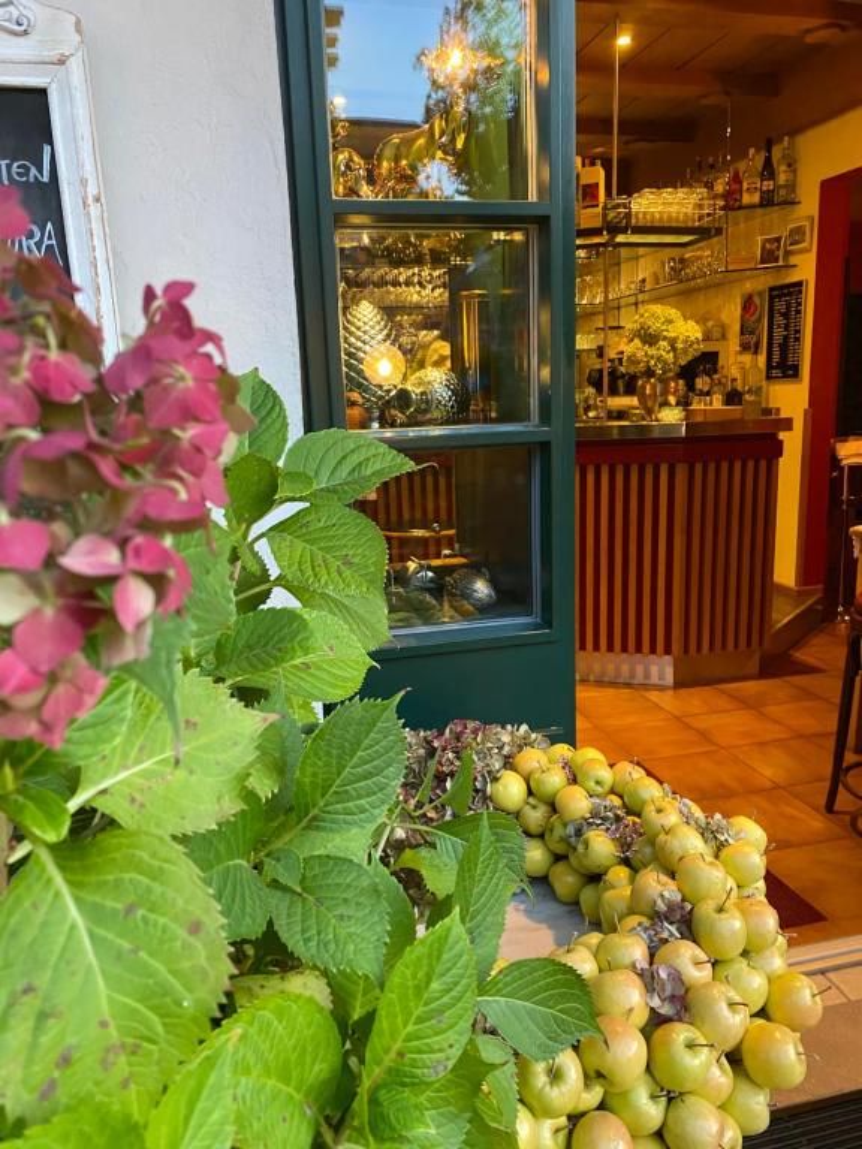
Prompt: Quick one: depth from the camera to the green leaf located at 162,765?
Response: 72.8 centimetres.

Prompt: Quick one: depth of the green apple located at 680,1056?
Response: 108.4 centimetres.

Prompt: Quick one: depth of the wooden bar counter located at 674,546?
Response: 397.7 centimetres.

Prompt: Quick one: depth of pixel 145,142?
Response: 162.0 centimetres.

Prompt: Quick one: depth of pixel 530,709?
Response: 202.7 centimetres.

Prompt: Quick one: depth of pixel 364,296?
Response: 207.8 centimetres.

